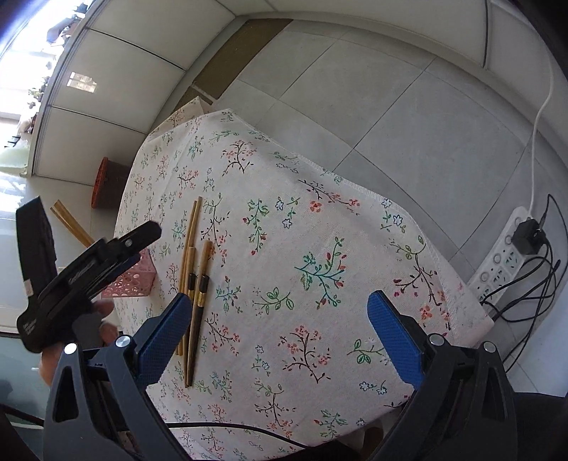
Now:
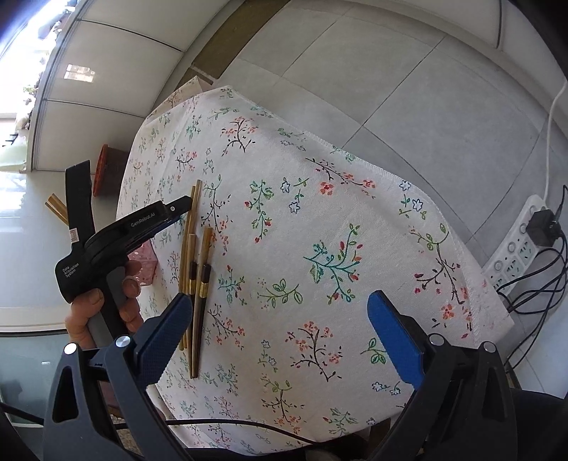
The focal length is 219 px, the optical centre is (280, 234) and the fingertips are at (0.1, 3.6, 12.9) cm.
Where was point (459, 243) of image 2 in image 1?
[436, 252]
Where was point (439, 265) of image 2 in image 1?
[417, 272]
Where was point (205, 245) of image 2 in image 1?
[205, 257]
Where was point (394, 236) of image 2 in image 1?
[375, 247]
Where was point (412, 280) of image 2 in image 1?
[391, 285]
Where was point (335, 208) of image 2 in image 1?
[323, 223]
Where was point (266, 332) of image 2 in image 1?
[260, 337]
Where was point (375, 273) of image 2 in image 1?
[358, 279]
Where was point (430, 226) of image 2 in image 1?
[409, 238]
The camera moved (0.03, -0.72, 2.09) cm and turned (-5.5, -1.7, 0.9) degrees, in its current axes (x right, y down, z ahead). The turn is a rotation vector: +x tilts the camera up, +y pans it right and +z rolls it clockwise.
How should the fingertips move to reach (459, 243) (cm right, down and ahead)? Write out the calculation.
In image 1: (436, 252)
Lens distortion: too large to triangulate
Depth by eye ≈ 10.9 cm
Right of the camera ≈ 11.9 cm
Down from the camera ≈ 0.6 cm
Offset = (right, down, depth) − fingertips = (11.9, 0.6, 10.9) − (0.1, 3.6, 12.9) = (11.8, -3.0, -2.0) cm
Would the fingertips close on that exact spot? no
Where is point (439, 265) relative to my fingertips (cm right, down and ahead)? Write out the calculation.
In image 1: (417, 272)
Lens distortion: noticeable, but triangulation still works here
With the camera's turn undone = (417, 272) rotated by (5.5, 1.7, -0.9) degrees = (425, 249)
Disparity in y = 249 − 265 = -16 px
Pixels from centre = 249 − 234 = 15 px
Depth = (focal length × move down − pixels from centre × move ahead) / disparity = (219 × (-0.72) − 15 × 2.09) / (-16) = (-157.68 − 31.35) / (-16) = -189.03 / (-16) = 11.8 cm
Right of the camera ≈ 10.7 cm
Down from the camera ≈ 2.1 cm
Offset = (right, down, depth) − fingertips = (10.7, 2.1, 11.8) − (0.1, 3.6, 12.9) = (10.6, -1.5, -1.1) cm
Would the fingertips close on that exact spot? no
